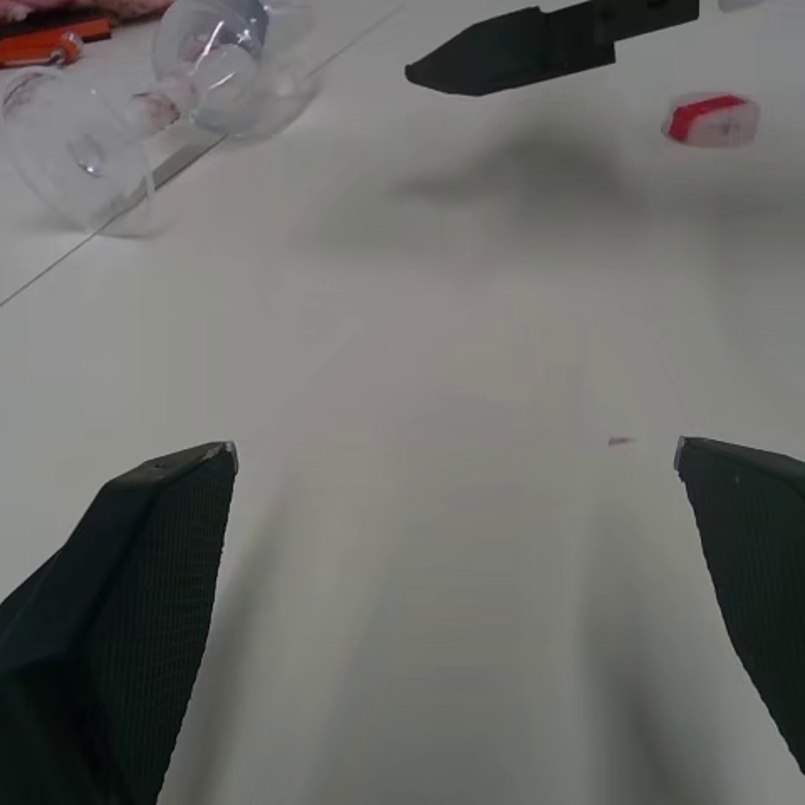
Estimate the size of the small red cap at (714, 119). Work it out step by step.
Physical span ≈ 4.2 cm
Endpoints: (666, 119), (758, 119)
Span in pixels = 758 - 666 = 92 px
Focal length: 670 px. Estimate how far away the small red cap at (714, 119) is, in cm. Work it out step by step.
Depth = focal length × physical span / span in pixels = 670 × 4.2 / 92 = 30.6 cm
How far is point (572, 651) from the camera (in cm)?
13.4
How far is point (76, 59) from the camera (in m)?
0.509
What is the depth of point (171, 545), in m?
0.078
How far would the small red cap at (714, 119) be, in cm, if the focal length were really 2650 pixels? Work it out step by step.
Depth = focal length × physical span / span in pixels = 2650 × 4.2 / 92 = 121.0 cm
